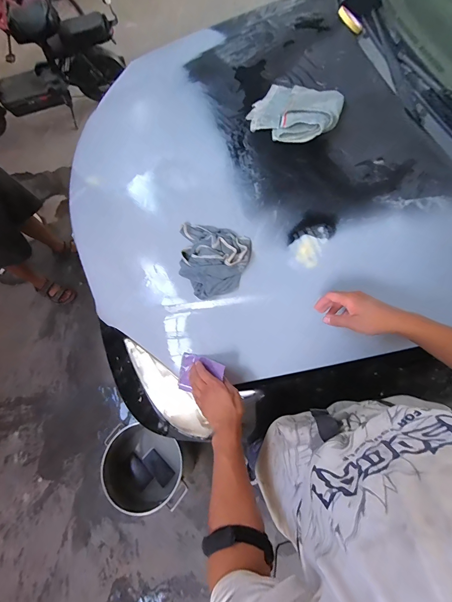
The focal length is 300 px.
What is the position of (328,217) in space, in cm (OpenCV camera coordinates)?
(24.2, -19.9, 72.2)

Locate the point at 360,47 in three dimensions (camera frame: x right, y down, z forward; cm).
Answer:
(42.8, -81.0, 96.9)

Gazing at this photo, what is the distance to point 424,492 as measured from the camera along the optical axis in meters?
0.220

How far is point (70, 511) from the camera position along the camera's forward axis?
4.457 feet

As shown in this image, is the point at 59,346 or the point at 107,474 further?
the point at 59,346

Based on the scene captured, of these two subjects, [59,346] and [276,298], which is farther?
[59,346]

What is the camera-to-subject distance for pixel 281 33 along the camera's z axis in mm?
1026

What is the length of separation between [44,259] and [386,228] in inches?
68.06

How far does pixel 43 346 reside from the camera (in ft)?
5.363

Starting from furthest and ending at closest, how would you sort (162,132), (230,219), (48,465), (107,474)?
(48,465) → (107,474) → (162,132) → (230,219)

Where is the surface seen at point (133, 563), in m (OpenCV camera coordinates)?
(-0.383, 1.086, 1.258)

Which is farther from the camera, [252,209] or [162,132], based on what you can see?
[162,132]

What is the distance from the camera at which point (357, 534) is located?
219 millimetres

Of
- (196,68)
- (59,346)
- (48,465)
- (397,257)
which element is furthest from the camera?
(59,346)

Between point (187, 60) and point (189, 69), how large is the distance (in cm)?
8.4

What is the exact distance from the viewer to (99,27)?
2.045 meters

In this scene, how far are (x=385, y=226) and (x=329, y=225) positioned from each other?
128 mm

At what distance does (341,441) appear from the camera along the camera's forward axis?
15.37 inches

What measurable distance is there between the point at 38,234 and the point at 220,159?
131.9cm

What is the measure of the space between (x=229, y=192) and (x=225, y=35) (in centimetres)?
74.2

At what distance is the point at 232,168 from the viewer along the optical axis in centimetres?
82.4

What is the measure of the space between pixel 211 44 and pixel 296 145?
24.96 inches

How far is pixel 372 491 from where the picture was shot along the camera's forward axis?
0.247 metres
